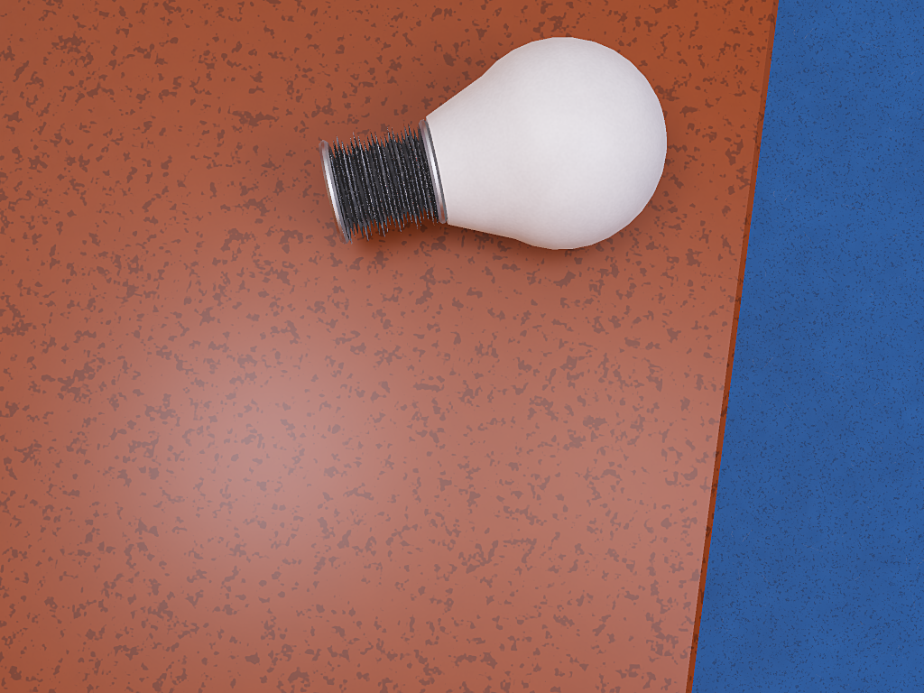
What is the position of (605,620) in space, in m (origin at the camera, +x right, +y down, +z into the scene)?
(0.036, 0.069, 0.280)

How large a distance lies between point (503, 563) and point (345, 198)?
0.099 metres

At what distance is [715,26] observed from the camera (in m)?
0.297

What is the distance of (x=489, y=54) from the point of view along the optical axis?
11.65 inches

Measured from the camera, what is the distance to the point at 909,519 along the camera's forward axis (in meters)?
1.112

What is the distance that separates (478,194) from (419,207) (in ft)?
0.058

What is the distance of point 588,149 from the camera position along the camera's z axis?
0.244 m

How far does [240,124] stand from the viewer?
0.293m

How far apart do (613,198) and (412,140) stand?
4.8cm

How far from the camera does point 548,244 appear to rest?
10.39 inches

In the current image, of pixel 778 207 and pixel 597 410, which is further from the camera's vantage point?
pixel 778 207

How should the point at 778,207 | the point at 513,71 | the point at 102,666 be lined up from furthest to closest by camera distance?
1. the point at 778,207
2. the point at 102,666
3. the point at 513,71

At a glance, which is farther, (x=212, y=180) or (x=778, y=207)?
(x=778, y=207)

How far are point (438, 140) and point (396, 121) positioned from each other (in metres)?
0.043

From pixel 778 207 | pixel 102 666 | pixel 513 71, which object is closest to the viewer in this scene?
pixel 513 71

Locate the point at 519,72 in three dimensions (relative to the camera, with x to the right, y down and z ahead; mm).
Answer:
(13, -61, 250)

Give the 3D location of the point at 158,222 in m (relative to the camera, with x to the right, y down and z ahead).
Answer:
(-0.079, -0.032, 0.290)

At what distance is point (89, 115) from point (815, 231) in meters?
0.968

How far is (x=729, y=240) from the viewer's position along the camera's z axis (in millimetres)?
291

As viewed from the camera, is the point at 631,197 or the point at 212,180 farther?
the point at 212,180

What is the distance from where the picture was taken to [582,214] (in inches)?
9.90

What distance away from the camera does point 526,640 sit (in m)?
0.280

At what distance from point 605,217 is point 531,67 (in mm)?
37
